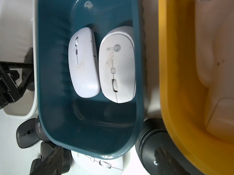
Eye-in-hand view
How far does the arm still need to advance before the fingertips are even with the white mouse at pixel [100, 165]? Answer: Approximately 1.8 in
Still short of the teal bin at pixel [56, 69] after the jaws advance 3 in straight ahead? Yes or no? Answer: Yes
is it lined up with the white mouse at pixel [100, 165] within 2 in or not
Yes or no? Answer: No
The gripper needs to line up with the teal bin at pixel [56, 69]; what side-to-side move does that take? Answer: Left: 3.6 in
